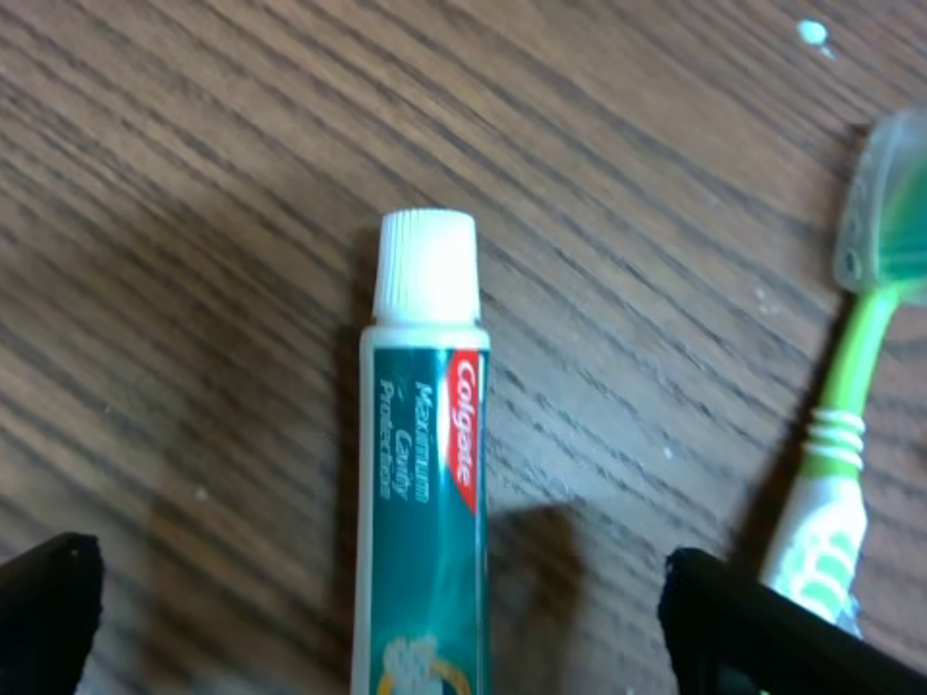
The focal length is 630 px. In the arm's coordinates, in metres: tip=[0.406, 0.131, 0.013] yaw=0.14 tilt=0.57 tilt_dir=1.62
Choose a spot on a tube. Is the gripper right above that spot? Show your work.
Tube: pixel (421, 572)
Where the gripper would land: (371, 570)
Offset right in the image ≈ 0.007 m
Offset up in the image ≈ 0.000 m
Image right, in the arm's axes = (cos(yaw), sin(yaw)) = (cos(0.14), sin(0.14)) = (0.990, 0.140)
Image up, in the arm's axes = (-sin(yaw), cos(yaw)) = (-0.140, 0.990)
Move = offset right * image right + offset up * image up = 0.007 * (0.990, 0.140) + 0.000 * (-0.140, 0.990) = (0.007, 0.001) m
Goal = tip + move = (0.406, 0.131) + (0.007, 0.001) = (0.413, 0.132) m
Length of the move = sqrt(0.007^2 + 0.001^2) = 0.007 m
Lined up (within 0.02 m)? 0.007 < 0.02, so yes
